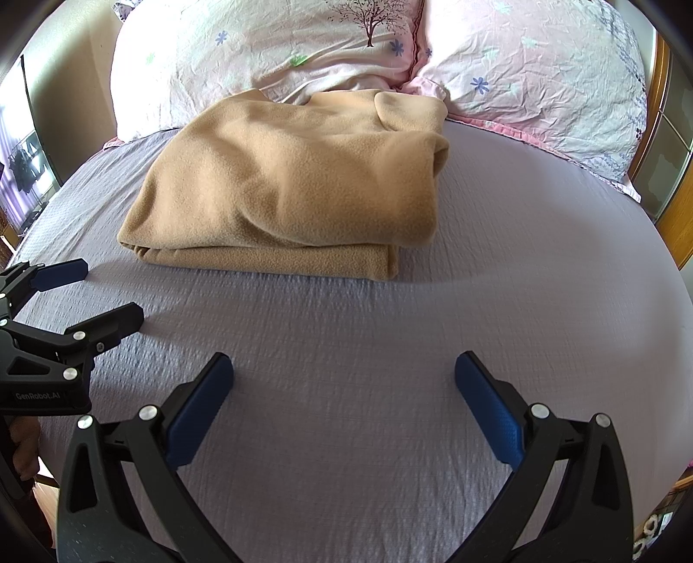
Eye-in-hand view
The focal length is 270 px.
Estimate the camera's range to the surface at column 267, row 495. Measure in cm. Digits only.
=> 7.8
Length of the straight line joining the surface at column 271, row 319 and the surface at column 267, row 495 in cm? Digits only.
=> 8.3
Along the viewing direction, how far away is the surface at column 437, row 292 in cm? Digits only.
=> 13.9
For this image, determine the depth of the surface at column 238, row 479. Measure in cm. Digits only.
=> 8.1
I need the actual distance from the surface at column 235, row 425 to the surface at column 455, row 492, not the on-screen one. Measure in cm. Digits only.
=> 9.8
